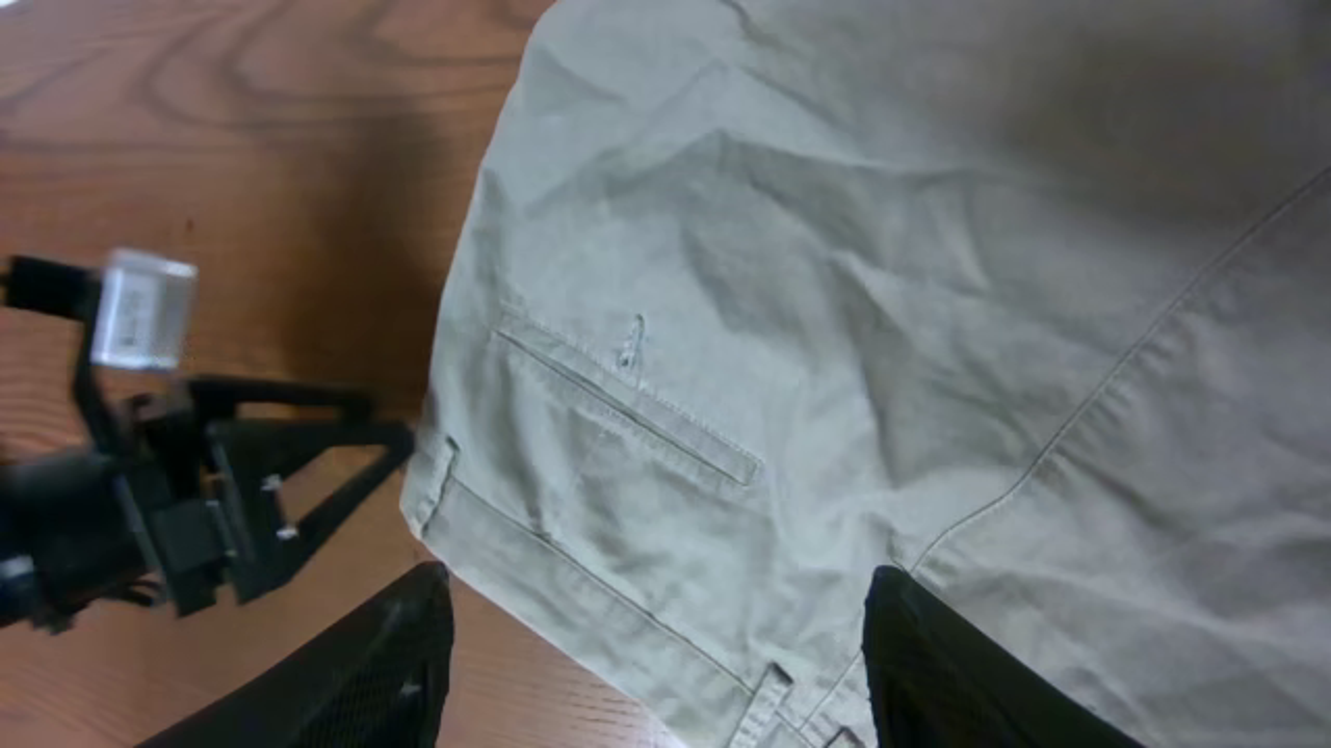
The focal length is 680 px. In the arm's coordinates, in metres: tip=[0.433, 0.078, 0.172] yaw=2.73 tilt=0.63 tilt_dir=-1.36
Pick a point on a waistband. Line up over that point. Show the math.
Waistband: at (583, 582)
Where the gripper would land: (845, 494)
Offset right in the picture ≈ -0.114 m
Offset up in the picture ≈ -0.046 m
Picture right, in the arm's axes = (cos(yaw), sin(yaw)) = (cos(2.73), sin(2.73)) = (-0.916, 0.400)
Picture up, in the arm's axes = (-sin(yaw), cos(yaw)) = (-0.400, -0.916)
Move = offset right × picture right + offset up × picture up = -0.114 × (-0.916, 0.400) + (-0.046) × (-0.400, -0.916) = (0.123, -0.003) m
New position = tip + move = (0.433, 0.078) + (0.123, -0.003) = (0.556, 0.075) m
Distance to move = √(0.123² + (-0.003)²) = 0.123 m
Lined up to begin with (within 0.02 m)? 0.123 ≥ 0.02, so no
